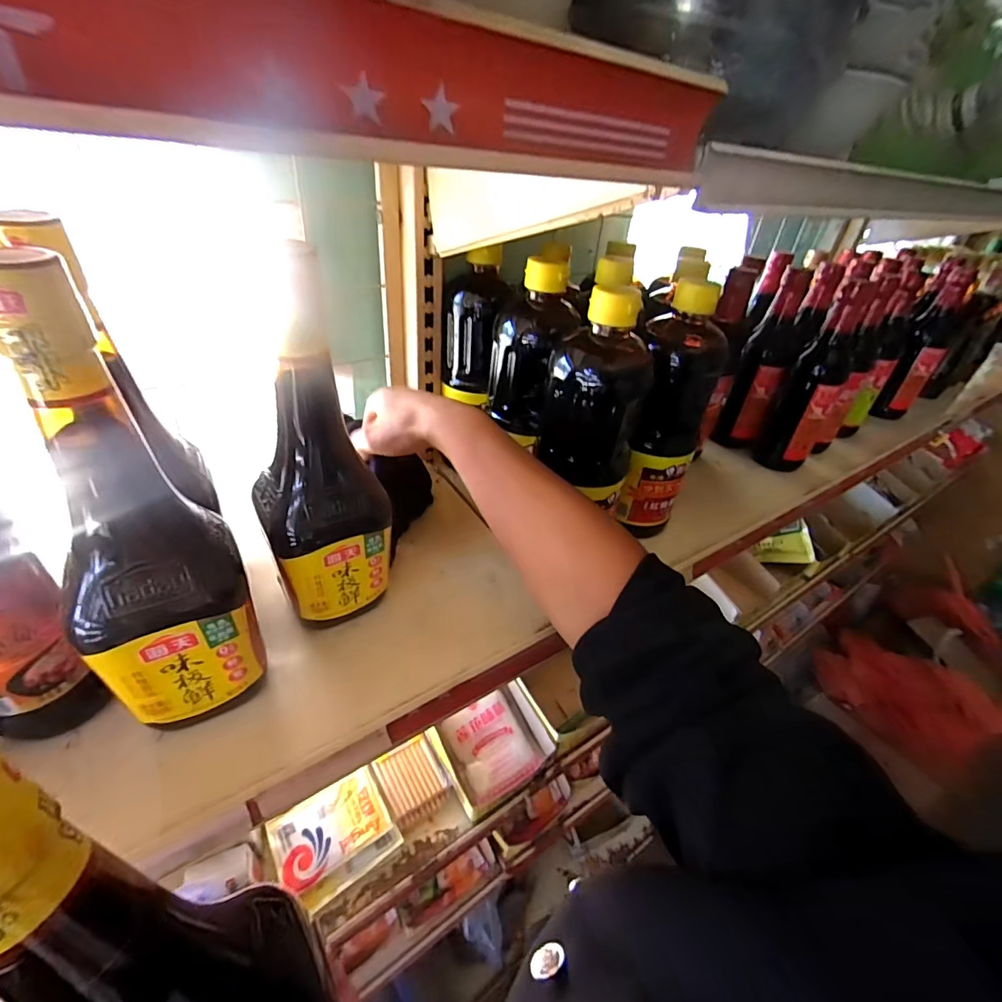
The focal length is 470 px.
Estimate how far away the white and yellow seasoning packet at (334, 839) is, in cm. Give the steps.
Edge pixels: (277, 877), (388, 811)
True size: about 14.9 cm
Apparent size = sqrt((388 - 277)^2 + (877 - 811)^2) = 129 px
Depth = focal length * true size / apparent size = 470 * 14.9 / 129 = 54.3 cm
